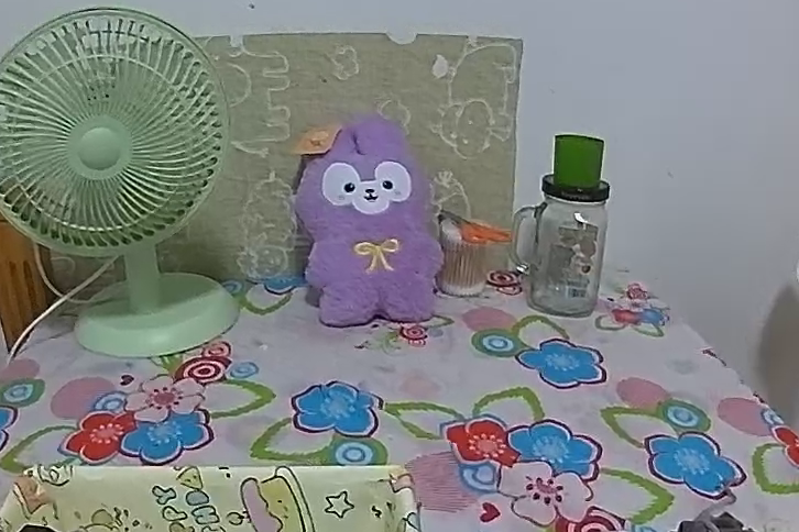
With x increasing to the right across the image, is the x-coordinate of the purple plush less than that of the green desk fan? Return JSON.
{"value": "no"}
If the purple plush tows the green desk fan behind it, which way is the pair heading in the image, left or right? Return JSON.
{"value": "right"}
